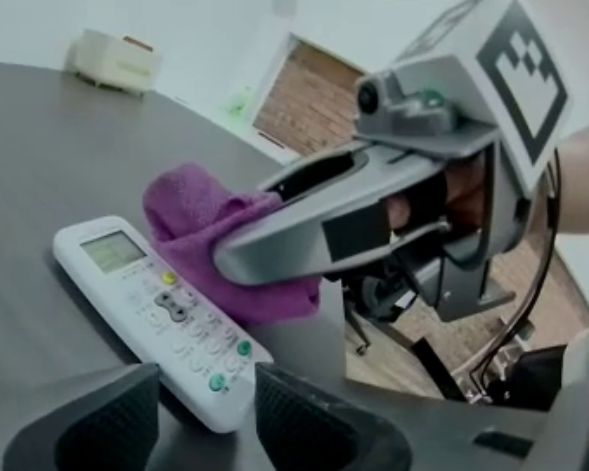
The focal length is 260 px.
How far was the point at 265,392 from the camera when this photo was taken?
0.09 metres

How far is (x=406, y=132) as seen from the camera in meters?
0.12

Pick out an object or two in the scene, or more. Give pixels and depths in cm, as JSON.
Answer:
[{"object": "remote", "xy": [158, 309], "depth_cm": 10.5}]

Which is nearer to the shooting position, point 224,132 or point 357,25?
point 224,132

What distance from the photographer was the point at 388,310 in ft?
5.09

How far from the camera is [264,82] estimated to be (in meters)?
1.63

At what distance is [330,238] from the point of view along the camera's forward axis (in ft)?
0.35

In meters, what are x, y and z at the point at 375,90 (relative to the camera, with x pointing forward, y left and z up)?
(0.135, -0.046, 0.075)

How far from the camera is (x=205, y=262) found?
118 millimetres

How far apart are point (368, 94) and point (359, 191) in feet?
0.24

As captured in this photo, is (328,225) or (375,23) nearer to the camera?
(328,225)

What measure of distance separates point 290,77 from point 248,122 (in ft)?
1.39

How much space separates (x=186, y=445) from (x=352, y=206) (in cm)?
11.6

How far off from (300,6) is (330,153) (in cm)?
190.7

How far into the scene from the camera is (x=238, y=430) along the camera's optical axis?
105 mm

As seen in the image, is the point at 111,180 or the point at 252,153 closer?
the point at 111,180

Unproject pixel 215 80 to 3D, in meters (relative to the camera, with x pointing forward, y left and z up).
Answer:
(1.231, 0.367, 0.830)

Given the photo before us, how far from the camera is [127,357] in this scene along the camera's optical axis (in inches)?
3.71
